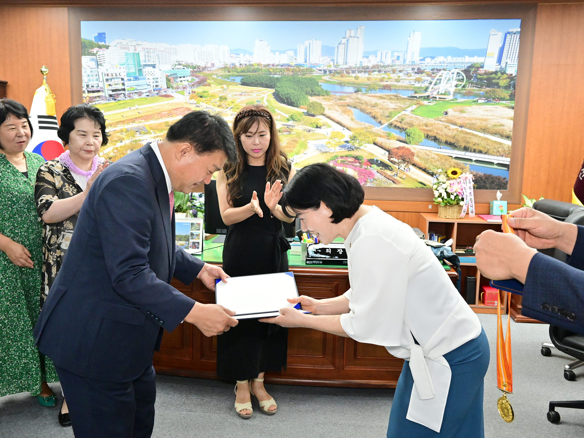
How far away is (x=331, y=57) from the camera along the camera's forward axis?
205 inches

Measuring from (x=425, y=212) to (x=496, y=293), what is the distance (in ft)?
3.75

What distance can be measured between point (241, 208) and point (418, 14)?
3.71 metres

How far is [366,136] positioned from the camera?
523 cm

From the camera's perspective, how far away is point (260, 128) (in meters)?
2.59

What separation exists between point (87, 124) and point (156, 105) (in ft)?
10.5

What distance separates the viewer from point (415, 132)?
5.15 metres

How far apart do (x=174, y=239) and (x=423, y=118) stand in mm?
4171

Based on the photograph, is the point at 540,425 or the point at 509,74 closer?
the point at 540,425

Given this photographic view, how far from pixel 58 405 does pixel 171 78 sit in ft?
12.9

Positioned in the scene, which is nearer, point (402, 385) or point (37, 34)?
point (402, 385)

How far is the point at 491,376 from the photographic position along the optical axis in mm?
3405

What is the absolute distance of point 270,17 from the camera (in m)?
5.16

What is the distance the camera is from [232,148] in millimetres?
1579

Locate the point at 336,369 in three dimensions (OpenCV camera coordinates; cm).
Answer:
(29, 99, 292)

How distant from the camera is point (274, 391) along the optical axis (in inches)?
117

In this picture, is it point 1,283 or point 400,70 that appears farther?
point 400,70

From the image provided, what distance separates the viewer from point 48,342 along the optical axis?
1463mm

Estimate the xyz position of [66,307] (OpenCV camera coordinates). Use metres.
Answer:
(-0.75, 0.29, 1.44)

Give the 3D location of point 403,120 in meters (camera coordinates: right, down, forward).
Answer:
(1.30, -1.14, 5.17)

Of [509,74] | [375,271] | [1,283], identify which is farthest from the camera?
[509,74]

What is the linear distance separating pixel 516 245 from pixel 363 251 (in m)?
0.53

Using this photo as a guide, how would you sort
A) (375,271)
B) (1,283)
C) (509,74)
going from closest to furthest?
(375,271) → (1,283) → (509,74)
